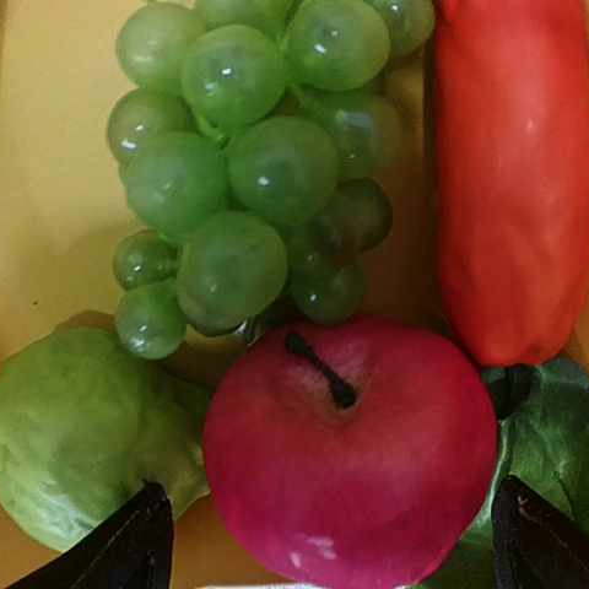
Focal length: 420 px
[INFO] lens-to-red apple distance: 8 cm
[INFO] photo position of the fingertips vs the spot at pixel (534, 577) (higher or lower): higher
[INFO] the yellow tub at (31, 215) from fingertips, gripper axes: 9 cm left, 6 cm up and 4 cm forward
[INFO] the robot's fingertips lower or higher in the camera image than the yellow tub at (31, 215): lower
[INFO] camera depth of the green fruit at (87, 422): 8 cm
